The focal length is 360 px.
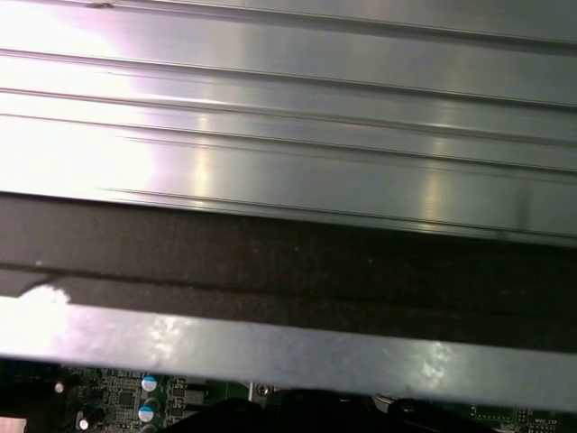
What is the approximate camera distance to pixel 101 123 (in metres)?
0.219

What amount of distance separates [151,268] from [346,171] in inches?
7.37

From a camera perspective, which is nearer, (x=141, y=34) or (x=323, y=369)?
(x=323, y=369)

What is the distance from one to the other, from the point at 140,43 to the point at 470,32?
20.3cm

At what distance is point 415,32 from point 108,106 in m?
0.194

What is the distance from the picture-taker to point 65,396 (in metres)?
0.183

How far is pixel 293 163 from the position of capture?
0.217 meters

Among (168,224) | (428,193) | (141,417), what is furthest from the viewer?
(428,193)

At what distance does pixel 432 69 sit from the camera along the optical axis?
0.217m

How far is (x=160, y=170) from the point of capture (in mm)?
217

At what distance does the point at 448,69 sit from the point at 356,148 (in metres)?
0.075

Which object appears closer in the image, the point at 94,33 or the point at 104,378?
the point at 104,378

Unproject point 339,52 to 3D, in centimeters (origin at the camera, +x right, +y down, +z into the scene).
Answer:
(3.2, -10.4, 21.8)

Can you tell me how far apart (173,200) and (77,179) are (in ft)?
0.201

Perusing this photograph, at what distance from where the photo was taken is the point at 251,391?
7.18 inches

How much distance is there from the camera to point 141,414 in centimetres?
17.6

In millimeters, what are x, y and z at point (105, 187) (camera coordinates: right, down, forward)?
(-111, -21, 217)

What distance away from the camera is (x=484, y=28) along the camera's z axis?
0.711ft

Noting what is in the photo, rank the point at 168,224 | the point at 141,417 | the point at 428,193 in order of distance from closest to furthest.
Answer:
the point at 168,224
the point at 141,417
the point at 428,193

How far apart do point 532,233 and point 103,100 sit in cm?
27.2

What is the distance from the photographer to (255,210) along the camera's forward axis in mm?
219

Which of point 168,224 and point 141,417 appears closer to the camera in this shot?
point 168,224

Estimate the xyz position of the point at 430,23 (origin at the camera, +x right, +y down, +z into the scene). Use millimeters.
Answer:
(88, -122, 217)
